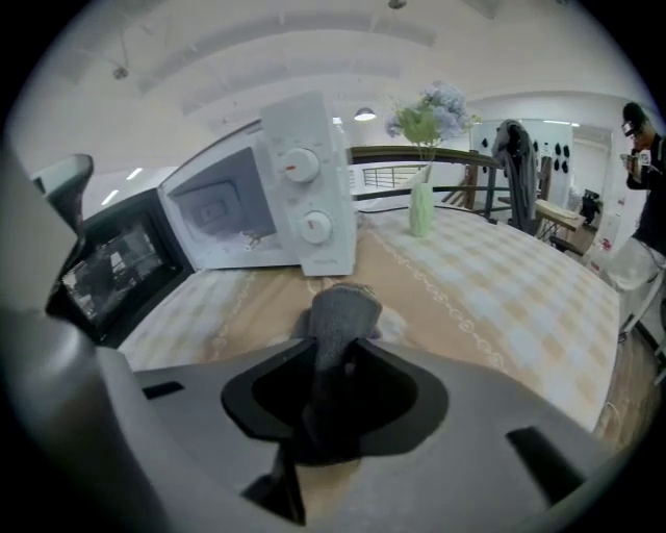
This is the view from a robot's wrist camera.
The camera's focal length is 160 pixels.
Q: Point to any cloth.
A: column 338, row 319
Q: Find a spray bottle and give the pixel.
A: I can't answer that: there isn't a spray bottle in the photo.
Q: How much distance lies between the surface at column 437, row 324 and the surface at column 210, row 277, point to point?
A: 455 millimetres
